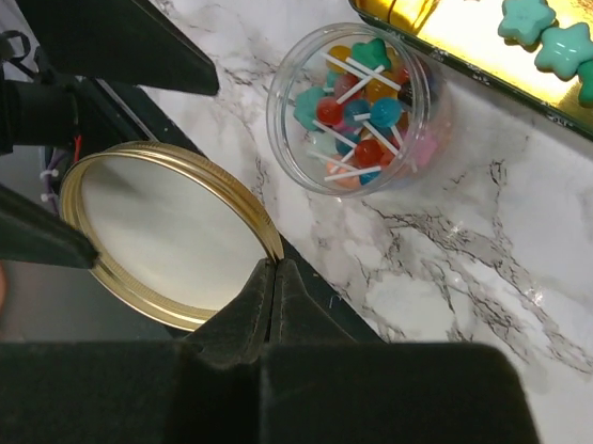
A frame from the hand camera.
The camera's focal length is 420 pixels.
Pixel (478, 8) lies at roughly 21.0 centimetres from the camera.
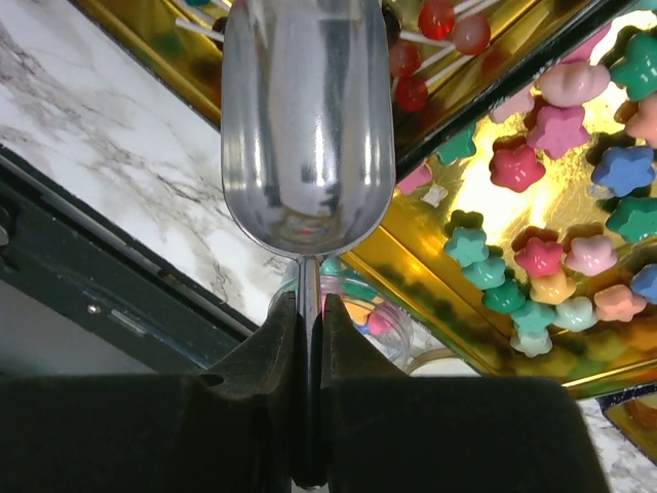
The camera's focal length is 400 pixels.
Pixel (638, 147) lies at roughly 16.6 centimetres from the camera.
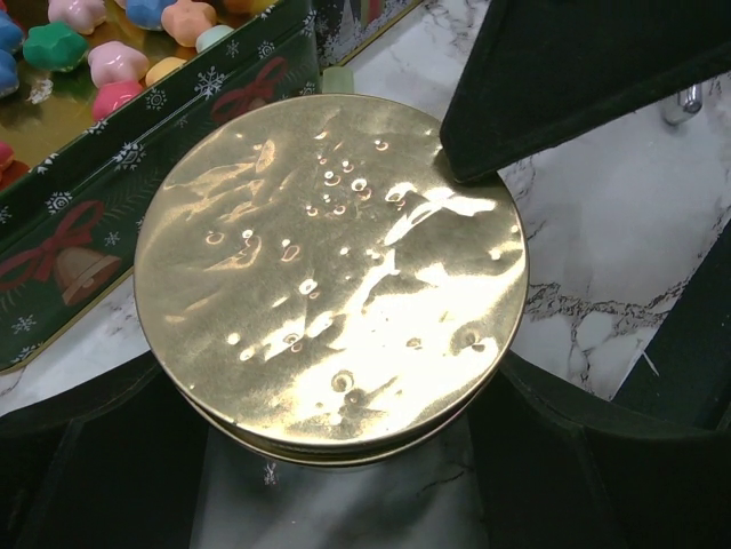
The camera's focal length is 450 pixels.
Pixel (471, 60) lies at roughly 8.8 centimetres from the camera.
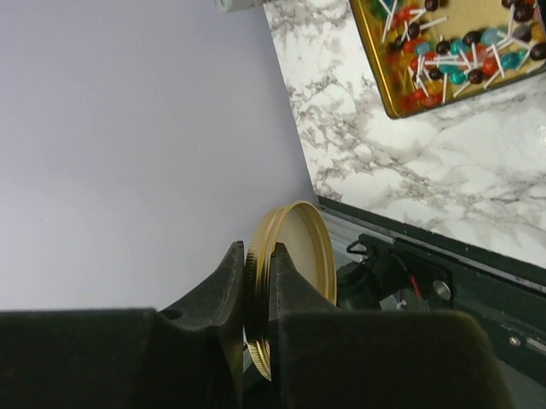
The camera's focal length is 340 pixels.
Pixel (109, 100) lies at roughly 59.6 centimetres from the camera.
